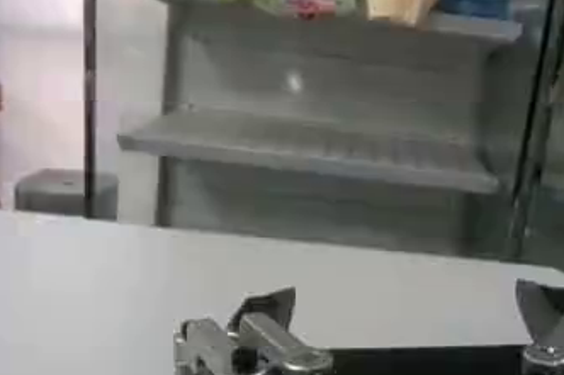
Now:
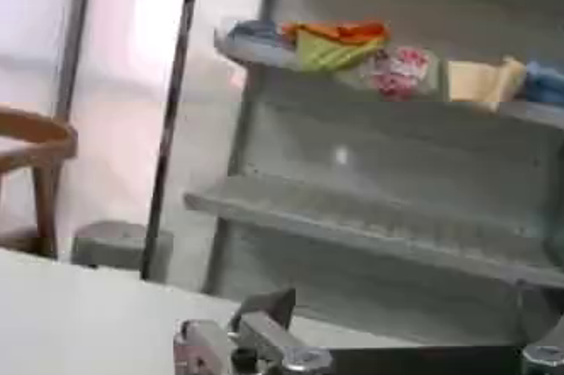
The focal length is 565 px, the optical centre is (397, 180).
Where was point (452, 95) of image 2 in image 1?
[372, 14]
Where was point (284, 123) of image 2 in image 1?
[213, 55]
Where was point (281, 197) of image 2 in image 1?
[217, 130]
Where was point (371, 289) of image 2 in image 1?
[318, 209]
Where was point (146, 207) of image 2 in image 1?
[81, 153]
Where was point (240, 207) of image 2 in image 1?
[178, 144]
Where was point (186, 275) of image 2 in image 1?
[135, 216]
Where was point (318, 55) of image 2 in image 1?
out of view
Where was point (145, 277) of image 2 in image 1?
[90, 219]
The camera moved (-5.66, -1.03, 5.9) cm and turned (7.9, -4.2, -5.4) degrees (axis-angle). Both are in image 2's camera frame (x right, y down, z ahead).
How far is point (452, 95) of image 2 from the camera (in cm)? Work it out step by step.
Match in image 1: (372, 14)
Lens distortion: small
Corrected for the turn = (372, 14) rotated by (-7.9, 4.2, 5.4) degrees = (425, 96)
Parallax in x = 425 - 452 = -27 px
Pixels from centre = 425 - 397 = 28 px
Depth = (focal length · move right - pixels from centre · move ahead) / parallax = (565 · (-5.66) - 28 · 5.9) / (-27) = (-3197.9 - 165.2) / (-27) = -3363.1 / (-27) = 124.6 cm
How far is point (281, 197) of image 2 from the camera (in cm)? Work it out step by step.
Match in image 1: (217, 130)
Lens distortion: small
Corrected for the turn = (217, 130) rotated by (-7.9, 4.2, 5.4) degrees = (264, 194)
Parallax in x = 264 - 281 = -17 px
Pixels from centre = 264 - 397 = -133 px
Depth = (focal length · move right - pixels from centre · move ahead) / parallax = (565 · (-5.66) - (-133) · 5.9) / (-17) = (-3197.9 - (-784.7)) / (-17) = -2413.2 / (-17) = 142.0 cm
